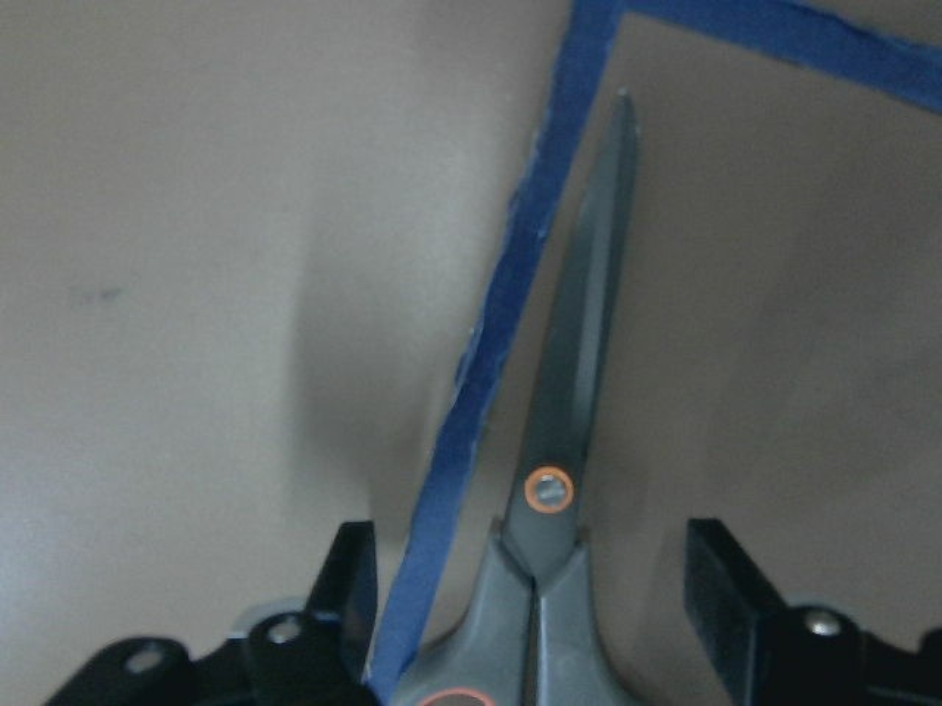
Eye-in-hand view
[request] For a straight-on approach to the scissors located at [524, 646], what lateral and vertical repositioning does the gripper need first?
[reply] Left by 0.1cm / down by 0.9cm.
